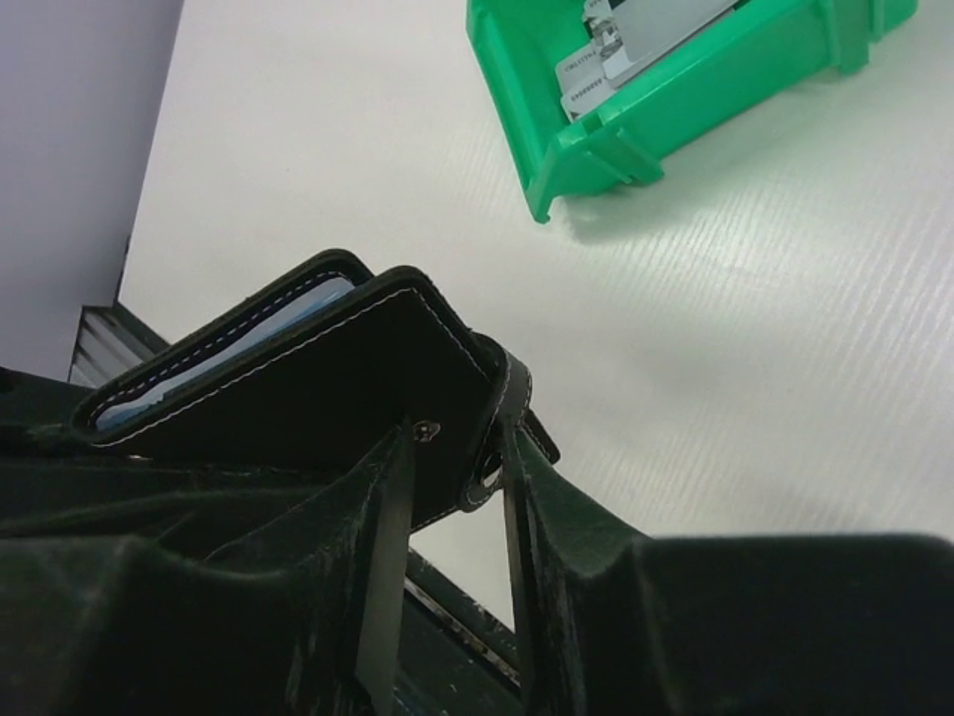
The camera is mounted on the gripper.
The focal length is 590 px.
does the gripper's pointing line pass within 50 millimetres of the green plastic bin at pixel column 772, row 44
no

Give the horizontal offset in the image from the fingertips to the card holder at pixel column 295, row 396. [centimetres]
Best guess: 3.4 centimetres left.

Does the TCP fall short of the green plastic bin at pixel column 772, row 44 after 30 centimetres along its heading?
no

